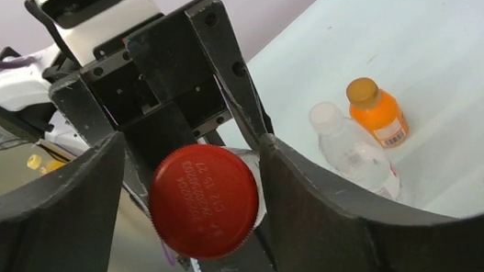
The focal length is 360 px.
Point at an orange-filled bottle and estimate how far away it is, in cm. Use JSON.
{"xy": [378, 119], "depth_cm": 48.3}
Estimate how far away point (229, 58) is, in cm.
21.4
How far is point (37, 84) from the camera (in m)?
0.413
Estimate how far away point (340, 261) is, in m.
0.065
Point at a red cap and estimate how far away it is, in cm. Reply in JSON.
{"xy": [204, 199], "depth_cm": 12.4}
